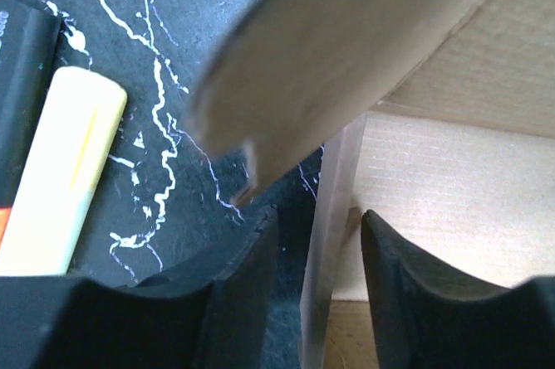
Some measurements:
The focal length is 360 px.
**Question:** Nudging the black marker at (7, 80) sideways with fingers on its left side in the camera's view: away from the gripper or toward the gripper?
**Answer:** Toward the gripper

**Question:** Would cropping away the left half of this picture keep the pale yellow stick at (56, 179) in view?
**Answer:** No

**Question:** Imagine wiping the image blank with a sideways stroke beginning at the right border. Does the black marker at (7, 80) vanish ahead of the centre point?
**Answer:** No

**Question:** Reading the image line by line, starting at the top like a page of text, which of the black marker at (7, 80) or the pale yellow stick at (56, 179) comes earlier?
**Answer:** The black marker

